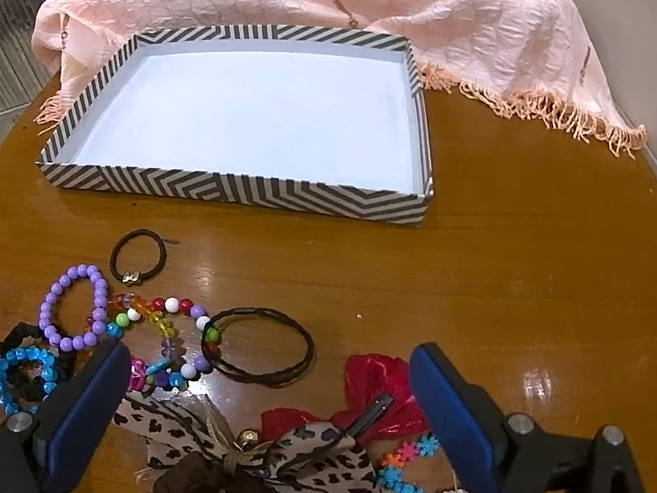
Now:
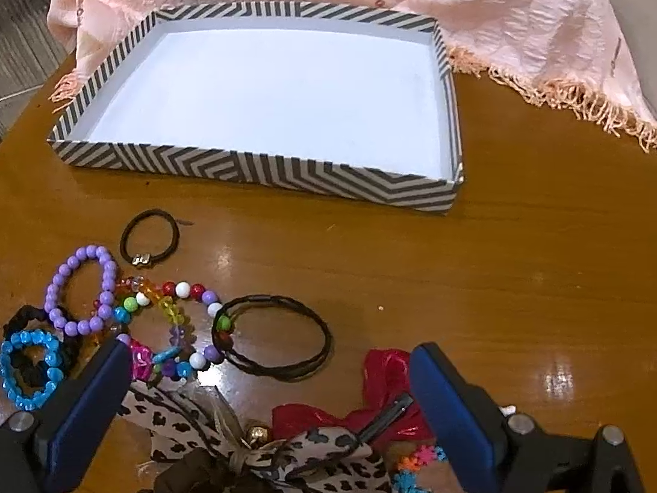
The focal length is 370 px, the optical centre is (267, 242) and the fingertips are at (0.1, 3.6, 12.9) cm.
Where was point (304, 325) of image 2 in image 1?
[288, 335]
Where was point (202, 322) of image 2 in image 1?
[191, 335]
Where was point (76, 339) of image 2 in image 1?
[71, 354]
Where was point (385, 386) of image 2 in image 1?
[367, 388]
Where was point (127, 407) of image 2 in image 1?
[124, 416]
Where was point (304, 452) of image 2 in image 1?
[293, 448]
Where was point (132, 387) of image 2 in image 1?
[127, 397]
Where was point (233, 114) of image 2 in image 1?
[214, 136]
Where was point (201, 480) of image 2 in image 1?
[198, 482]
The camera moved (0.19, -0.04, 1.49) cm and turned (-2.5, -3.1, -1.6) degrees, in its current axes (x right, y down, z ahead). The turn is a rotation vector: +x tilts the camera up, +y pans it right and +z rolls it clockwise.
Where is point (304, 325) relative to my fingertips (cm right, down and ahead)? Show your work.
Match in image 1: (288, 335)
Lens distortion: small
With the camera's turn undone = (288, 335) rotated by (2.5, 3.1, 1.6) degrees = (305, 319)
Shift in y = 319 - 325 = -6 px, too small to triangulate
Depth by eye ≈ 20.8 cm
Right of the camera = (x - centre x) × depth / focal length = (304 - 267) × 20.8 / 370 = 2.1 cm
Down from the camera = (y - centre y) × depth / focal length = (325 - 242) × 20.8 / 370 = 4.7 cm
Offset = (right, down, depth) - fingertips = (2.1, 4.7, 20.8) - (0.1, 3.6, 12.9) = (2.0, 1.1, 7.9) cm
Between the fingers? no
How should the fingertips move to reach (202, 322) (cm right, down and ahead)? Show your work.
Match in image 1: (191, 335)
Lens distortion: small
With the camera's turn undone = (191, 335) rotated by (2.5, 3.1, 1.6) degrees = (210, 315)
Shift in x = 210 - 202 = 8 px, too small to triangulate
Depth by eye ≈ 21.6 cm
Right of the camera ≈ -3.9 cm
Down from the camera ≈ 4.8 cm
Offset = (right, down, depth) - fingertips = (-3.9, 4.8, 21.6) - (0.1, 3.6, 12.9) = (-4.0, 1.2, 8.7) cm
Between the fingers? no
